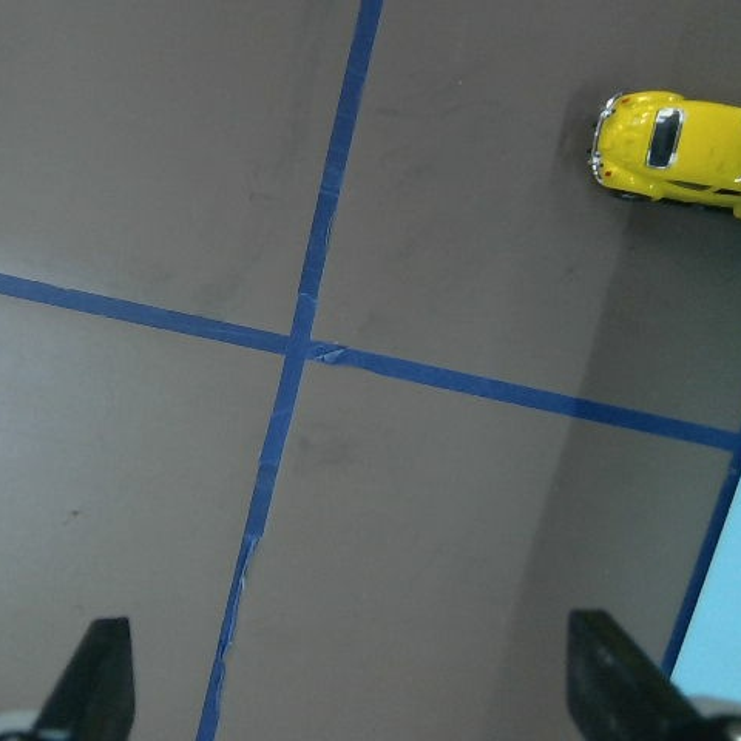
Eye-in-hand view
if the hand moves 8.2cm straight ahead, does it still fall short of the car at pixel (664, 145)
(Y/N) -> Y
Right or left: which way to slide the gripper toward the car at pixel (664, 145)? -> The answer is right.
